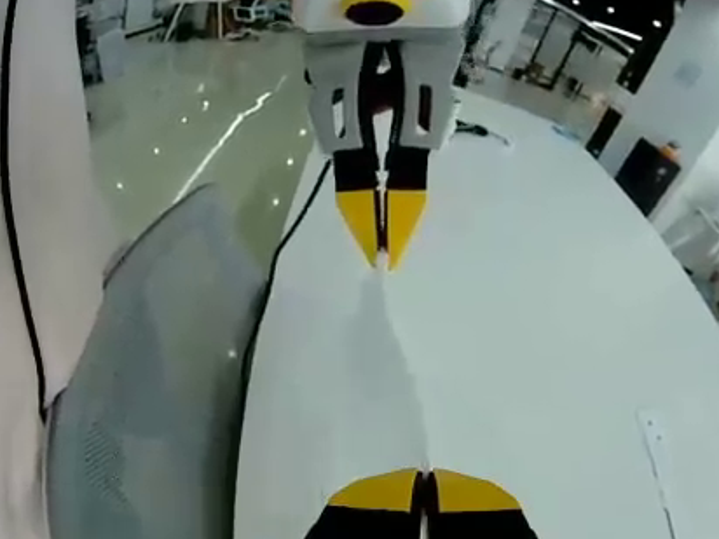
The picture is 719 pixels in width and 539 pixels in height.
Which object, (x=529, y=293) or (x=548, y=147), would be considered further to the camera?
(x=548, y=147)

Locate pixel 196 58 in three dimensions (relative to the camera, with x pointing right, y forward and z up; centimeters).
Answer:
(-247.6, 433.3, 303.3)

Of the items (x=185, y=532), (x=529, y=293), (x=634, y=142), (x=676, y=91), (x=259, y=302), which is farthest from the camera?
(x=634, y=142)

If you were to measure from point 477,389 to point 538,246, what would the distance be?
0.411 meters

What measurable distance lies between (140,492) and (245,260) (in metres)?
0.325

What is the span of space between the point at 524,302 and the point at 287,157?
2.640m

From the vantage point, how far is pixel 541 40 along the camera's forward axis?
4827 mm

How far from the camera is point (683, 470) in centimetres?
35.8

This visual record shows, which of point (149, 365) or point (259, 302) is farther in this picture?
point (259, 302)

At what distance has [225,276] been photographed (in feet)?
1.430

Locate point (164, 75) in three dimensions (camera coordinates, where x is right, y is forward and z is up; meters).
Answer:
(-2.570, 3.755, 2.451)

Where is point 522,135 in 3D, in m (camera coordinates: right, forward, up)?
(0.623, 1.285, 0.545)

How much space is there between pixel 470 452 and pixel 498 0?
662.1cm

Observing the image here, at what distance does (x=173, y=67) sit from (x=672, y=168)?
5.614 metres

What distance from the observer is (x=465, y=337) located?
49.0 centimetres

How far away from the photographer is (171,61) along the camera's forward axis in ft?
13.587

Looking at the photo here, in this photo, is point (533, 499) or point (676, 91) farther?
point (676, 91)

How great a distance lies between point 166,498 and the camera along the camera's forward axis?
0.234 meters

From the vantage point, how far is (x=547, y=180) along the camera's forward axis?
99.5 cm

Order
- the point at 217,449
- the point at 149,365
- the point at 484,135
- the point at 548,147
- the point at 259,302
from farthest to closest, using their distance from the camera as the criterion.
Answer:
the point at 548,147
the point at 484,135
the point at 259,302
the point at 217,449
the point at 149,365

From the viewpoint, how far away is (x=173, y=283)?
13.70 inches

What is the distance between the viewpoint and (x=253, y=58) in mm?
4588

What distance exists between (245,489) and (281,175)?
2.594m
